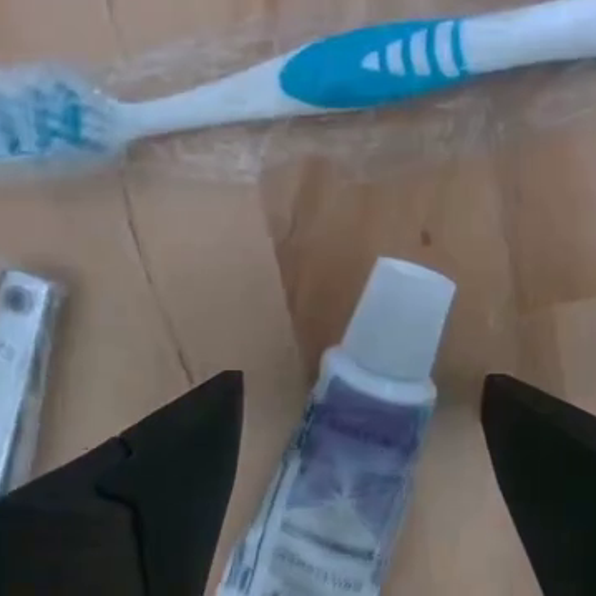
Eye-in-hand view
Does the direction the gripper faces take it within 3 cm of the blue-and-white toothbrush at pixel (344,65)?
Nope

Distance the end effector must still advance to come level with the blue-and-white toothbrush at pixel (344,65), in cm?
0.7 cm along the approach axis.

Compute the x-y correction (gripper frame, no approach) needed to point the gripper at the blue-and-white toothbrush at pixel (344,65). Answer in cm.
The gripper should go 0.7 cm left and 6.1 cm up.

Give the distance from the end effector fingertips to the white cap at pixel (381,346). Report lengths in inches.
roughly 0.5 in

